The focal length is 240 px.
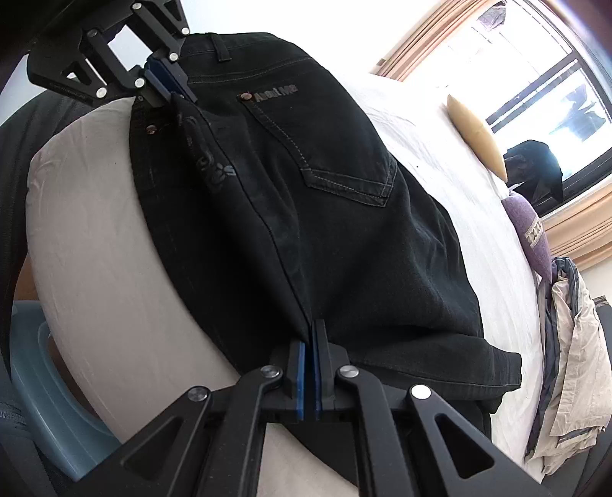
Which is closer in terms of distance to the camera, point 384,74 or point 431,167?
point 431,167

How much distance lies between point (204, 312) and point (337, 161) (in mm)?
146

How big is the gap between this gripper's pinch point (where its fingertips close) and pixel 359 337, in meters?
0.046

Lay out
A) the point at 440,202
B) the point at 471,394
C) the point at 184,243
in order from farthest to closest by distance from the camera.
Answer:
the point at 440,202 → the point at 471,394 → the point at 184,243

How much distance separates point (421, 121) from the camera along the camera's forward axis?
18.59 inches

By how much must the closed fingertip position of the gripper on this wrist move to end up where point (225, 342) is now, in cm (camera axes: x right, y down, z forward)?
(-5.0, 1.1, 0.4)

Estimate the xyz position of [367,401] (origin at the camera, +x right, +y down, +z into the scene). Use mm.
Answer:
(19, 42, 62)

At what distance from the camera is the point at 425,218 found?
0.238 m

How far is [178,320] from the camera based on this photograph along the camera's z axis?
0.134 metres

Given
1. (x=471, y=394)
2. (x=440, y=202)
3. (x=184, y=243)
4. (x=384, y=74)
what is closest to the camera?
(x=184, y=243)

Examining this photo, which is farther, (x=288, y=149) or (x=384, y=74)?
(x=384, y=74)

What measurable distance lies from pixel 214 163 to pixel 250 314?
9.3 cm

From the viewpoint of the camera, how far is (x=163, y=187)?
0.449 ft

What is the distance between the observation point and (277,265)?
117 millimetres

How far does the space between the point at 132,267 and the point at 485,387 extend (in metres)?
0.345

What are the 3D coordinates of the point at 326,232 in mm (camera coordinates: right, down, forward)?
(15, -22, 157)

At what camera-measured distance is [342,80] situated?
34.2cm

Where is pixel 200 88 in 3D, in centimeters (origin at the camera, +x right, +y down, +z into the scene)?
(-9.8, -16.6, 15.7)

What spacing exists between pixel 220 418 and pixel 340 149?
7.51 inches

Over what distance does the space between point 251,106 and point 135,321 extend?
18.8 centimetres

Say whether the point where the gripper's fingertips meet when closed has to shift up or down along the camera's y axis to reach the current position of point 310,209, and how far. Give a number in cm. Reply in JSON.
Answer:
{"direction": "up", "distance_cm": 7.5}

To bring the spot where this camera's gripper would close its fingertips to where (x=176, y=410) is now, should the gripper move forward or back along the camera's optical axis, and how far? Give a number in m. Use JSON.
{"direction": "back", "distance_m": 0.074}

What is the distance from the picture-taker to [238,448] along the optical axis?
44 mm

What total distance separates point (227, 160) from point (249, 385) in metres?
0.121

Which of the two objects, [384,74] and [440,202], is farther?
[384,74]

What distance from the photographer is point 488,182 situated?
67.5 cm

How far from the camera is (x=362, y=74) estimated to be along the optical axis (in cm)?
42.1
